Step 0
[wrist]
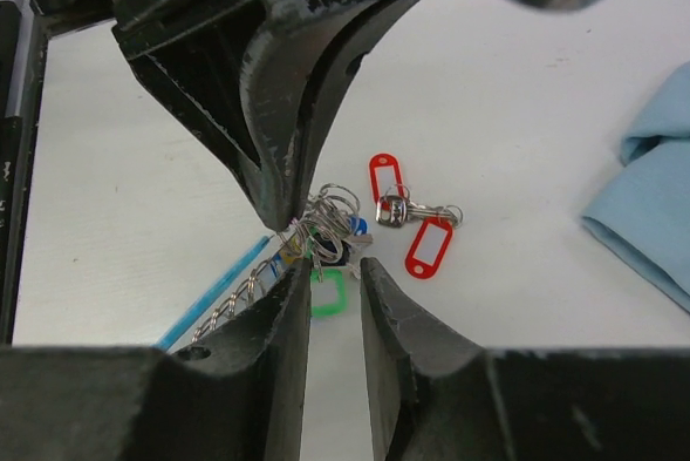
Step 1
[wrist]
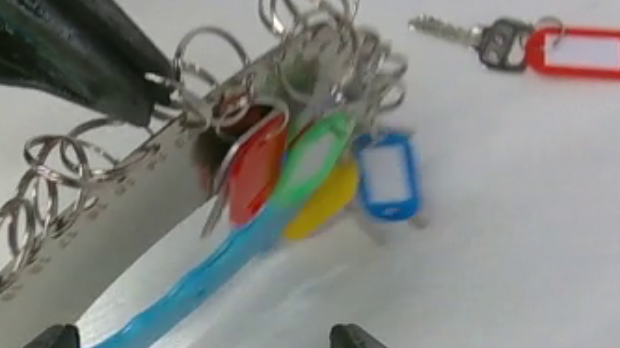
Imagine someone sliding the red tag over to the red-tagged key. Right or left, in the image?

Right.

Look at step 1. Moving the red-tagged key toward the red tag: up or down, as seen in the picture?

Down.

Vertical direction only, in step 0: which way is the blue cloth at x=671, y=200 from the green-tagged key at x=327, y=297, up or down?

Up.

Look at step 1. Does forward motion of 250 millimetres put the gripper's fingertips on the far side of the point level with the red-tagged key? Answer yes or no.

Yes.

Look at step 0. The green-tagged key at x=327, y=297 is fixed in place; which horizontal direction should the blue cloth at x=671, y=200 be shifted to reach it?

Left.

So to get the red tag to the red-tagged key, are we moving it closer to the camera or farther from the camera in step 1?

Farther.

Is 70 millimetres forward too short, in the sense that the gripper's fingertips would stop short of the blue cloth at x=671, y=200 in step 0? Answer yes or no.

Yes.

